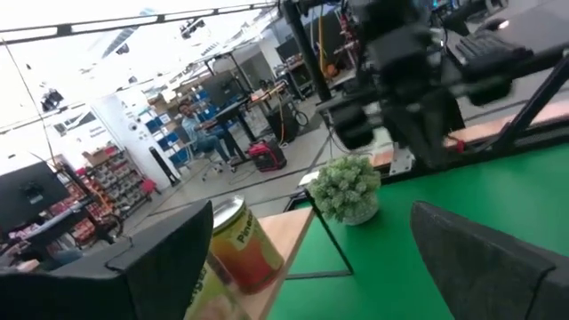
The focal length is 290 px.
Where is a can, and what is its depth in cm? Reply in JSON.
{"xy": [242, 247], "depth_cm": 31.9}
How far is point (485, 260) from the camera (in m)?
0.071
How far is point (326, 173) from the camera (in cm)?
57.4
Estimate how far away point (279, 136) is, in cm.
484.0
